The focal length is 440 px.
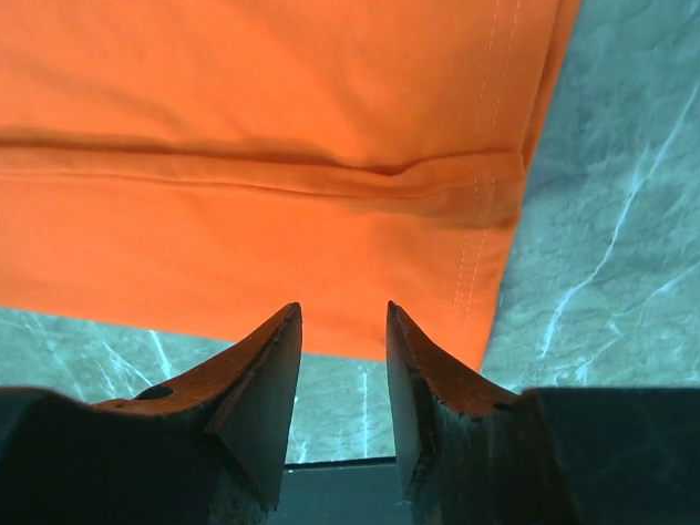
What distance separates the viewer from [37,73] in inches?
6.66

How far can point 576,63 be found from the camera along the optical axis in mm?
135

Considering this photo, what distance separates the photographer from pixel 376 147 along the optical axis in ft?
0.53

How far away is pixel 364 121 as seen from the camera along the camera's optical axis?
0.16 metres

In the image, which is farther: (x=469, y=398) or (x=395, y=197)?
(x=395, y=197)

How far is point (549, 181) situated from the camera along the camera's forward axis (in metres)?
0.16

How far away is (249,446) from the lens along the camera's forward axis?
0.08 meters

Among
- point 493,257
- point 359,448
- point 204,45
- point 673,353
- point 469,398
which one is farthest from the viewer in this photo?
point 359,448

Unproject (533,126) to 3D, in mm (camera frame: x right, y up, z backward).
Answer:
(63, 46, -147)

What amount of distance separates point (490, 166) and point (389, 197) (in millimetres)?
38

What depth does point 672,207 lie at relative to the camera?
15.7 centimetres

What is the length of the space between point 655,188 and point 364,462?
0.811ft

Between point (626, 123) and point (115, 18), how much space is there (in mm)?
179

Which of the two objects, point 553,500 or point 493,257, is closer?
point 553,500

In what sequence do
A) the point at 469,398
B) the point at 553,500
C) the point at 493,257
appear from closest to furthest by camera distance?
the point at 553,500, the point at 469,398, the point at 493,257

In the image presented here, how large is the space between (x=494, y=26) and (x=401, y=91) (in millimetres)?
34

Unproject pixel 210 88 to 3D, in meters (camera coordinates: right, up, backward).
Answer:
(-0.051, 0.064, -0.159)

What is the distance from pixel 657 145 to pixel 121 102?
0.647 feet

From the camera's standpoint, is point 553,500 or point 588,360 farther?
point 588,360

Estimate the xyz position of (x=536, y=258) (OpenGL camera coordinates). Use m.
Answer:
(0.078, 0.002, -0.181)

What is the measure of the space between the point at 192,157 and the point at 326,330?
106mm

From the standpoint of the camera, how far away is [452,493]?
59mm

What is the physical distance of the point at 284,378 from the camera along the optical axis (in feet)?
0.39
